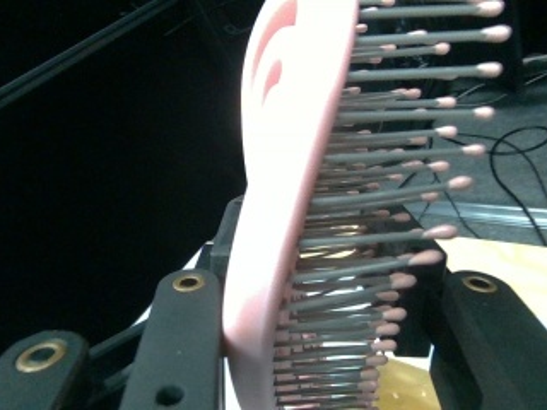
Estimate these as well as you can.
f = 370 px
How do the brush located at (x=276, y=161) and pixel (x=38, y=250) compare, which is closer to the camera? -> the brush located at (x=276, y=161)
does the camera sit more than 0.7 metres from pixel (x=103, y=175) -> yes
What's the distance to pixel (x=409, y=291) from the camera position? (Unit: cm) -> 7.5 centimetres
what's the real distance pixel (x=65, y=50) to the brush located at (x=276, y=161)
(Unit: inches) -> 45.2 inches
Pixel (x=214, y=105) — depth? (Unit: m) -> 1.303 metres
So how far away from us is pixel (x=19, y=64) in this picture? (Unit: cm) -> 94.0 centimetres
